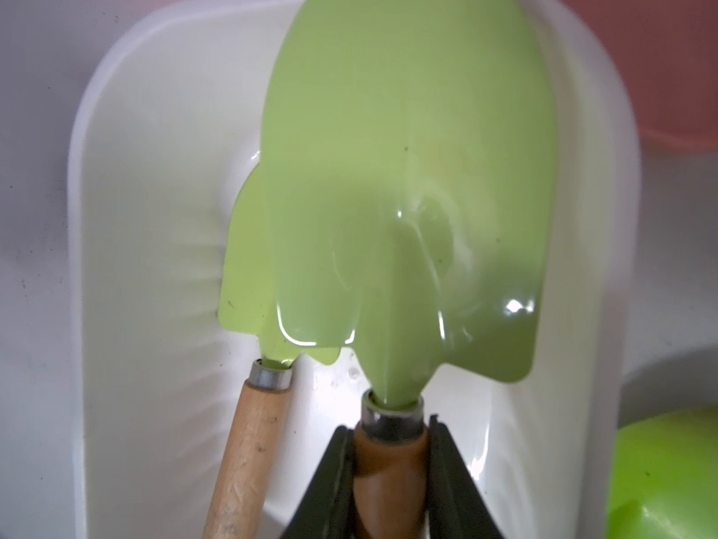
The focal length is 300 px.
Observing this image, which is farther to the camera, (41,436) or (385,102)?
(41,436)

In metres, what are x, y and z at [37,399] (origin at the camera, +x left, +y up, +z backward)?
(0.211, -0.081, -0.222)

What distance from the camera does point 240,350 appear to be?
167 millimetres

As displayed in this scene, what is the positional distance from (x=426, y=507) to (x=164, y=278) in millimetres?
127

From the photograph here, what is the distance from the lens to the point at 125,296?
124 millimetres

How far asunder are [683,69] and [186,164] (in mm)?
195

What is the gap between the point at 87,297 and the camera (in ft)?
0.374

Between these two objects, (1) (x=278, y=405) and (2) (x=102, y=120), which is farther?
(1) (x=278, y=405)

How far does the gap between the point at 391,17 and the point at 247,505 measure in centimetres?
17.3

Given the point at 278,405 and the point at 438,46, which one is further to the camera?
the point at 278,405

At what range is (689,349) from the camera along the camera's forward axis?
0.351ft

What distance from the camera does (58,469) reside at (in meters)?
0.221

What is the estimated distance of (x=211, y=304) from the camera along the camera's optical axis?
0.158 metres

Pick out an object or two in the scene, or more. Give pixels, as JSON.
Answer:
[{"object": "light-green small shovel", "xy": [402, 187]}]

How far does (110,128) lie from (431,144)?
0.362 ft

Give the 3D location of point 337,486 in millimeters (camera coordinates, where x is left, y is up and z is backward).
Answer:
(4, -40, -61)

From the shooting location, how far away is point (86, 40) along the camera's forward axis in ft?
0.612

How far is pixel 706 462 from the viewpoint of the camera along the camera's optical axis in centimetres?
10.3
